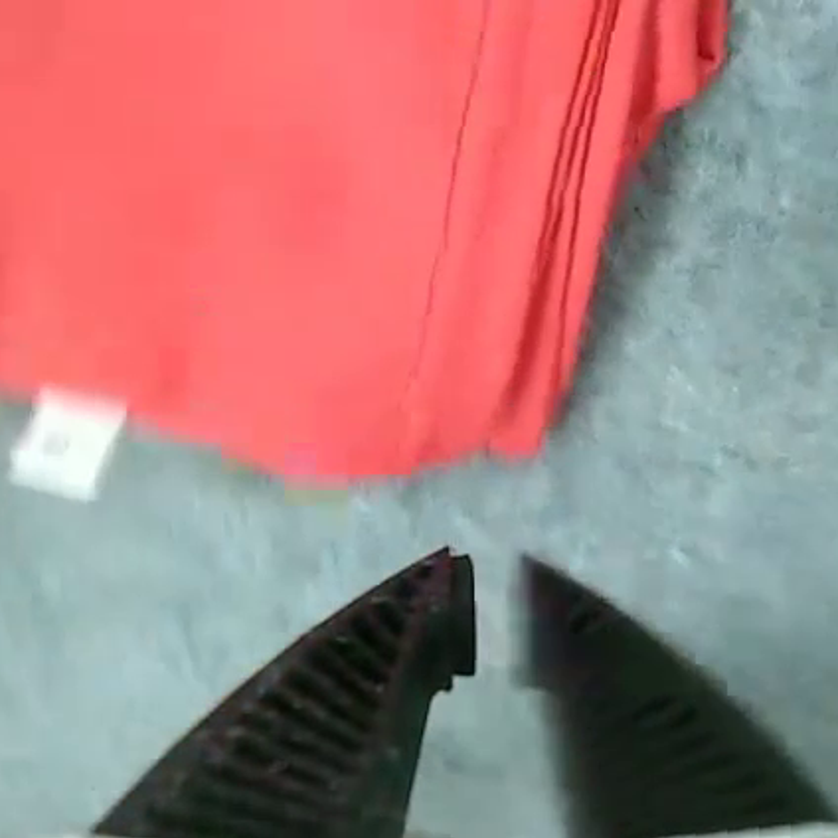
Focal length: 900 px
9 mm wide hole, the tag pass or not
no

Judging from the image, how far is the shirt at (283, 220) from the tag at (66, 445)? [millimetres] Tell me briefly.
Just about 73 mm.

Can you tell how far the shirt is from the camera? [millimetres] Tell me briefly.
About 183 mm.

